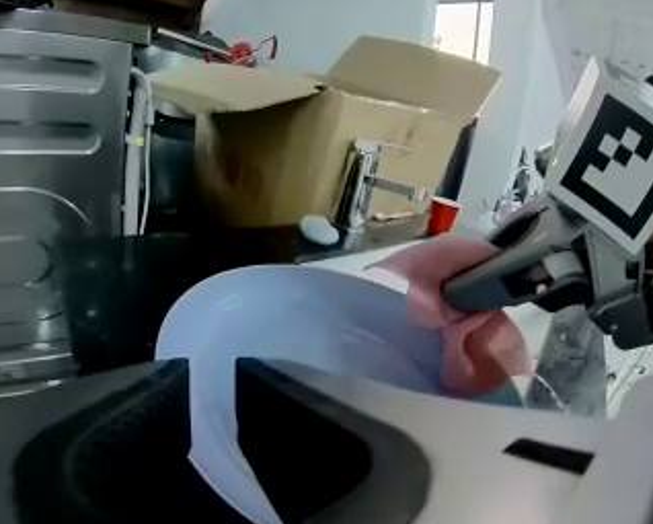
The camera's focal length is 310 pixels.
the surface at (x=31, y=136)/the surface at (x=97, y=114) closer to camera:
surface at (x=31, y=136)
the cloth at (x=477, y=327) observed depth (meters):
0.268
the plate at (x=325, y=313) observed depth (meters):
0.302
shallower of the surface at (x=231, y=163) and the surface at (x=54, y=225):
surface at (x=54, y=225)
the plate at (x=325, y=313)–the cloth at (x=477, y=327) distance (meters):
0.131
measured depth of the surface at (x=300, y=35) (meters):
1.293
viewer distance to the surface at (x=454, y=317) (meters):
0.271
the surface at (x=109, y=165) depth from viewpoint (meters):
0.376
